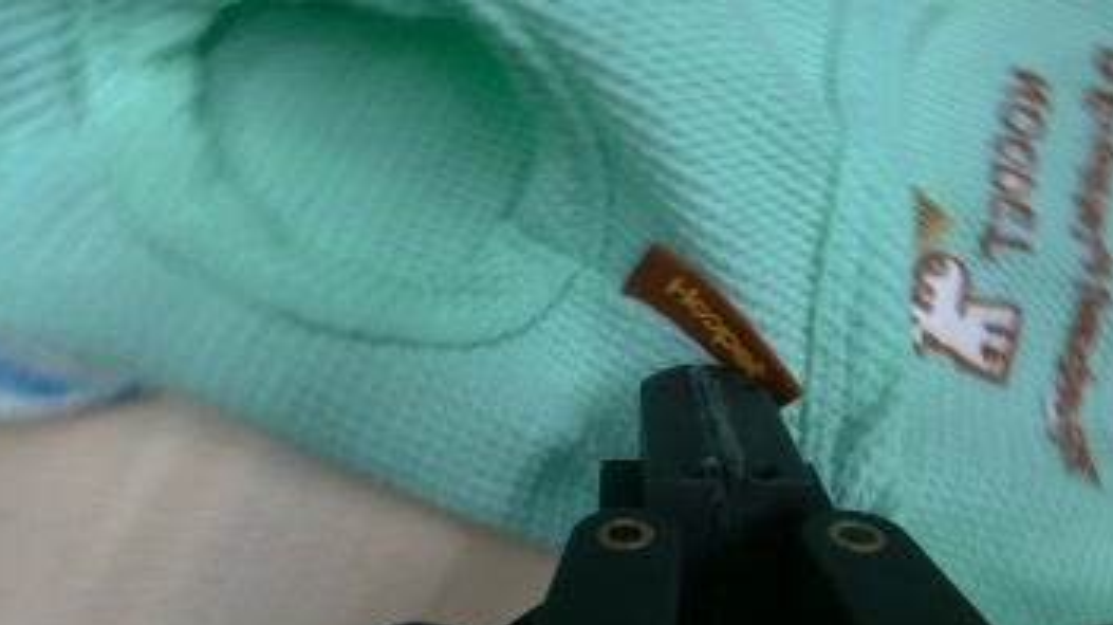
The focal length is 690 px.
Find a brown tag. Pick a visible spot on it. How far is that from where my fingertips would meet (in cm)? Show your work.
Where the fingertips would meet: at (696, 426), depth ≈ 11.4 cm
Brown tag: at (705, 322), depth ≈ 9.8 cm
Ahead = object depth - fingertip depth = 9.8 - 11.4 = -1.6 cm
Right of the fingertips ≈ 0.0 cm
Down from the fingertips ≈ -1.6 cm
Total distance = sqrt(ahead^2 + right^2 + down^2) = sqrt((-1.6)^2 + 0.0^2 + (-1.6)^2) = 2.3 cm
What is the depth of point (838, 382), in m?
0.099
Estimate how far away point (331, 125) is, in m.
0.096
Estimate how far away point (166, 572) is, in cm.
9.9
